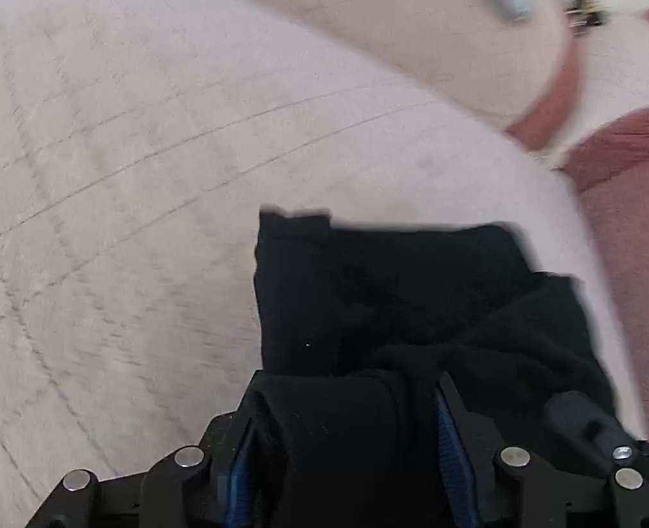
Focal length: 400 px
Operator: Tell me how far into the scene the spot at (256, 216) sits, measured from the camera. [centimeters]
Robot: 22
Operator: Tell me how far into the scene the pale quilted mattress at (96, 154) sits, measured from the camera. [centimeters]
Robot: 18
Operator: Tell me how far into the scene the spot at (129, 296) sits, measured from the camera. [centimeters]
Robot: 16
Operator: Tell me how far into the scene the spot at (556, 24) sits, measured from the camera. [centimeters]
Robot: 43
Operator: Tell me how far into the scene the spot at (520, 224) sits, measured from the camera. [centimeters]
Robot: 39
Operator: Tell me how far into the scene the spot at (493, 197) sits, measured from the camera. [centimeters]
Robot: 38
